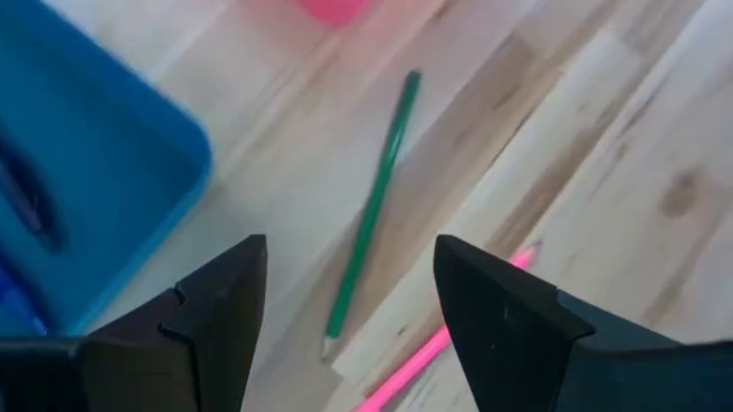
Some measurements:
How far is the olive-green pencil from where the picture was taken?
~24.2 cm.
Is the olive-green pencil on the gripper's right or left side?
Right.
